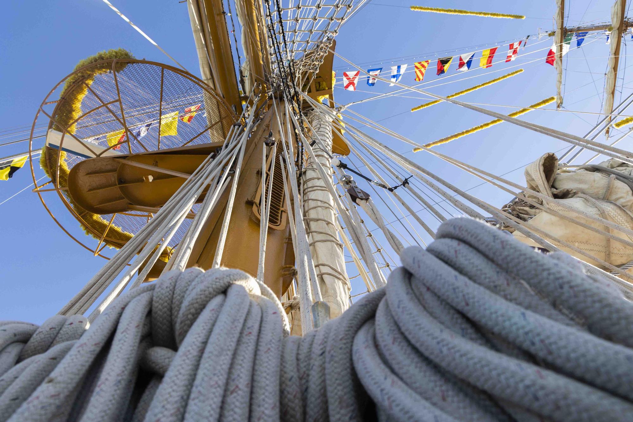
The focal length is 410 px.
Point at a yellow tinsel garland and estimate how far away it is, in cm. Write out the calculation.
Location: (64, 120)
Edges: (81, 61), (87, 234)
Size in the image = √((87 - 81)² + (234 - 61)²) = 173 px
Real size ≈ 200.0 cm
Depth = focal length · real size / size in the image = 410 · 200.0 / 173 = 474.0 cm
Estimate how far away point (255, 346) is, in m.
1.83
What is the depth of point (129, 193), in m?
4.91
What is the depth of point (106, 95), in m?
4.88
